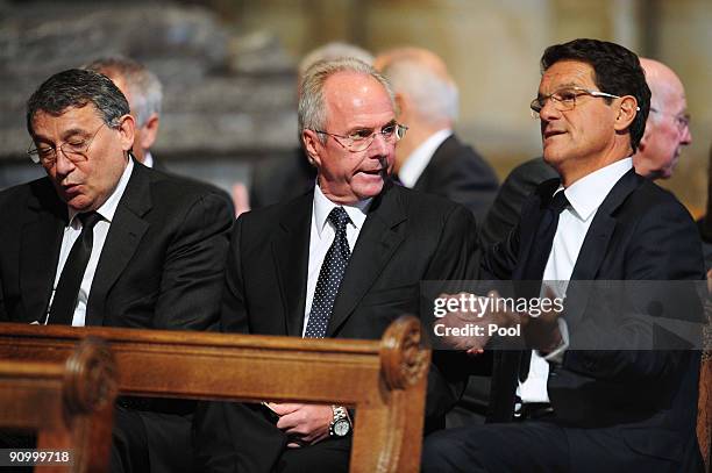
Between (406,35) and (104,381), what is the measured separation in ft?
36.8

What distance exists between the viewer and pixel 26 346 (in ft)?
22.6

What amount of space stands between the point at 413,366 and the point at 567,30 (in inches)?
408

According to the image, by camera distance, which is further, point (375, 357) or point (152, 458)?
point (152, 458)

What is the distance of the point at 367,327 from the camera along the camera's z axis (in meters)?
7.61

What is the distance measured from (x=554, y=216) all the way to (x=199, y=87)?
8.03m

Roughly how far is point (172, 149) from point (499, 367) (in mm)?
7854

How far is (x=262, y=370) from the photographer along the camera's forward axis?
248 inches

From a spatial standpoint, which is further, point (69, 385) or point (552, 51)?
point (552, 51)

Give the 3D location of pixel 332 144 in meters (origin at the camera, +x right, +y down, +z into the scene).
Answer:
(-0.08, -0.30, 8.04)

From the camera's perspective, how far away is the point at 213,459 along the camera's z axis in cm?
753

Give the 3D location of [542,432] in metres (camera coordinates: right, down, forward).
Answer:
(0.52, 0.54, 6.88)

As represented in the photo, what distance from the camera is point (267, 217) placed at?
8.20 m

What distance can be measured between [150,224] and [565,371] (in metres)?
2.06

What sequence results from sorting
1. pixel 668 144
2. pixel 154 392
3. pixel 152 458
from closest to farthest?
1. pixel 154 392
2. pixel 152 458
3. pixel 668 144

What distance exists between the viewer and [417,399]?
6.10 meters

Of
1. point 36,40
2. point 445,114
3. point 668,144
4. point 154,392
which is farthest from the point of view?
point 36,40

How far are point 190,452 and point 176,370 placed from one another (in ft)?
5.14

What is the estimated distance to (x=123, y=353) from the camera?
650 centimetres

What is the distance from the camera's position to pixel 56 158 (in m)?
8.09

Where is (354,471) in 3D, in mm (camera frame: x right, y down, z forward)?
(-4, 576, 6089)

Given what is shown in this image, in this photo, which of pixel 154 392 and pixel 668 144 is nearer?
pixel 154 392

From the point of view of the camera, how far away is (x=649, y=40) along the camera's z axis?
52.3ft
